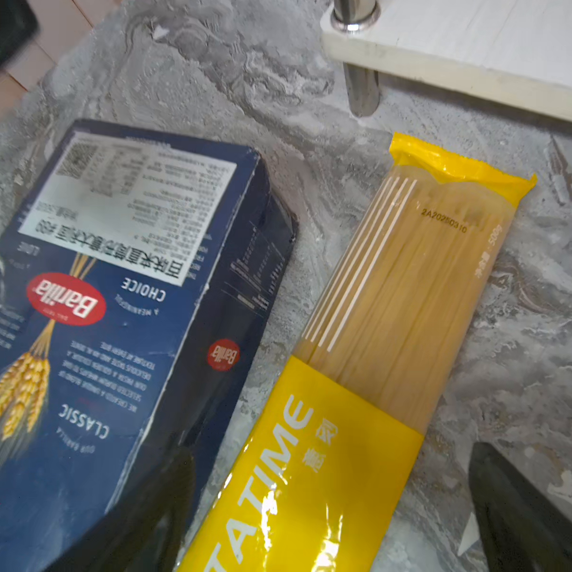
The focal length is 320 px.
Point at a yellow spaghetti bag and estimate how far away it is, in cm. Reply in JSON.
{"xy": [306, 503], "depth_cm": 14.3}
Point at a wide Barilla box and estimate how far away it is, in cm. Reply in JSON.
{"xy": [86, 364], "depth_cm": 14.3}
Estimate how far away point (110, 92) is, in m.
0.329
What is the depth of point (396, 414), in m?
0.155
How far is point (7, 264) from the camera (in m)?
0.170
